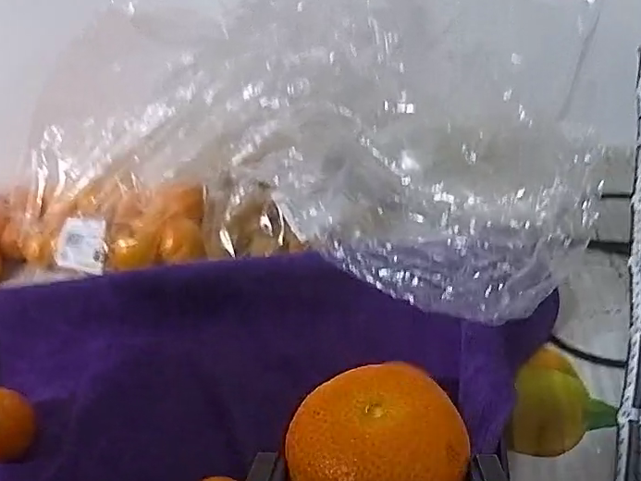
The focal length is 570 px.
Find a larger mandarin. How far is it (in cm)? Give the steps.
Pixel: (377, 436)
Opposite edges: (291, 479), (468, 433)
Apparent size = √((468 − 291)² + (479 − 433)²) = 183 px
Physical size ≈ 3.7 cm
Distance = focal length × physical size ÷ apparent size = 570 × 3.7 ÷ 183 = 11.5 cm
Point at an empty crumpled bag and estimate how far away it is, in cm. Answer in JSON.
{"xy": [412, 158], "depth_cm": 29.9}
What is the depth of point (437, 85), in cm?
27.4
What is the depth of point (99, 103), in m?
0.36
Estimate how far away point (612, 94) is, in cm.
41.1
